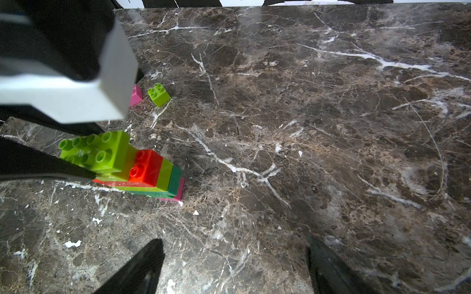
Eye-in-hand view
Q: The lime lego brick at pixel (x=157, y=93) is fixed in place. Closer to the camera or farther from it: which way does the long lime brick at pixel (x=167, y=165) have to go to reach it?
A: Farther
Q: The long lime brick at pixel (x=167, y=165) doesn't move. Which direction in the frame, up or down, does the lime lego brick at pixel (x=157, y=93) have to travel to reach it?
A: Down
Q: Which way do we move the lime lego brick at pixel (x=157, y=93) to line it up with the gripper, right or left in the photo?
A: Right
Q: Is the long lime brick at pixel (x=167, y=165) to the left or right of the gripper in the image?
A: Left
